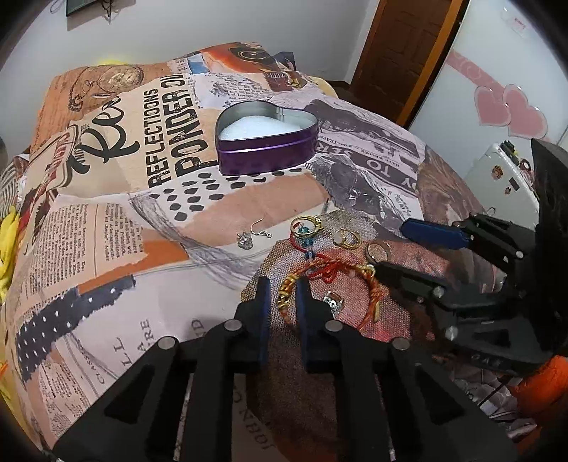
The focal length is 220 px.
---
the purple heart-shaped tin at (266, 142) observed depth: 16 cm.
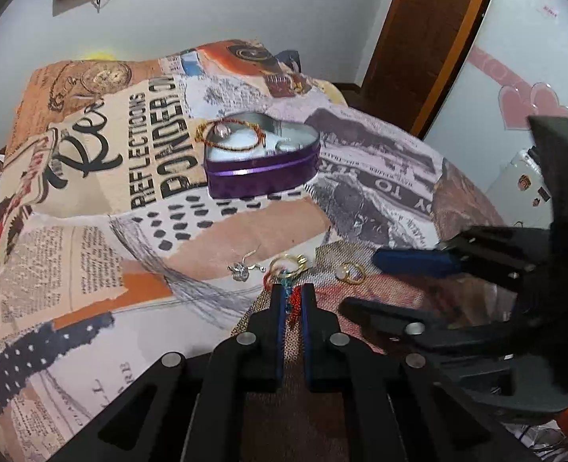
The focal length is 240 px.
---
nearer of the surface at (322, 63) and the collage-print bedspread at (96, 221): The collage-print bedspread at (96, 221).
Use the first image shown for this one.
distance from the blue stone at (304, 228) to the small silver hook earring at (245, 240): 4 cm.
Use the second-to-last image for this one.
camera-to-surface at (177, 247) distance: 12 cm.
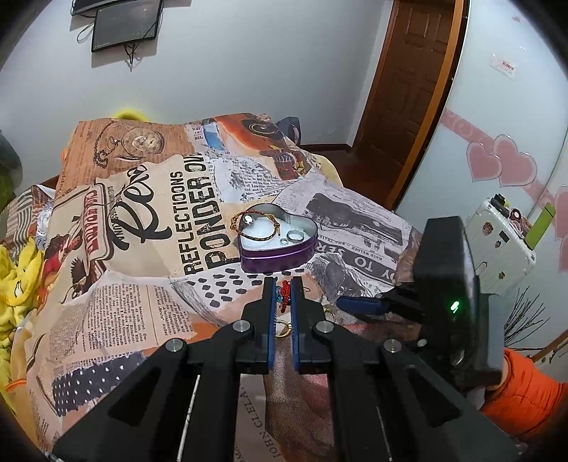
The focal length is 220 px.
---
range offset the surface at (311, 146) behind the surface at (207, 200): 167 cm.
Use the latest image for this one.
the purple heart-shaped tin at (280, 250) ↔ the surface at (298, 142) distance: 141 cm.
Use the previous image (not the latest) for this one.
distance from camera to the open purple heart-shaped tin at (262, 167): 17 cm.
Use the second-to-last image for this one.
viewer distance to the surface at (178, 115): 25 cm.
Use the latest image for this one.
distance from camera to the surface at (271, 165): 47 cm.
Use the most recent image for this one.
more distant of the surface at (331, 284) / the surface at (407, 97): The surface at (407, 97).
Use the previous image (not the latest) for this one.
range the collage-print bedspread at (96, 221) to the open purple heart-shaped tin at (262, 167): 14 cm.
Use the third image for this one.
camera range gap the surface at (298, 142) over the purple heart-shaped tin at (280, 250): 125 cm.
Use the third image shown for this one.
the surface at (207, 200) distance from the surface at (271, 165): 20 cm.
